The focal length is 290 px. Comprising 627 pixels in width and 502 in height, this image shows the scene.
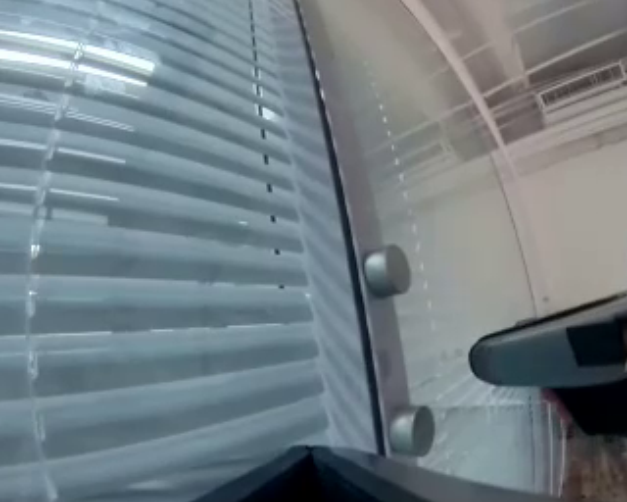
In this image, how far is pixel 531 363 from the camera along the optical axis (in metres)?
0.10

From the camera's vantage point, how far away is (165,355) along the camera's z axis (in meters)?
0.11

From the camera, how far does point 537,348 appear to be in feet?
0.32

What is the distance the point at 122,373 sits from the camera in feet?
0.33

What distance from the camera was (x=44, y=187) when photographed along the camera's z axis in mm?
74

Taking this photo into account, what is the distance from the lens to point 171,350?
0.379 feet

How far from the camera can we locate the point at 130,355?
0.348ft
